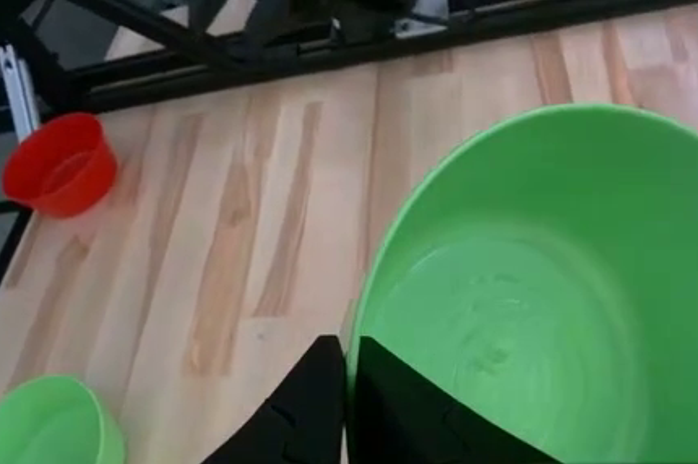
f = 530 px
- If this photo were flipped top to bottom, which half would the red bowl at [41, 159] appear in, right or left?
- left
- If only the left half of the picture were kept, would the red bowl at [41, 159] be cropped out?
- no
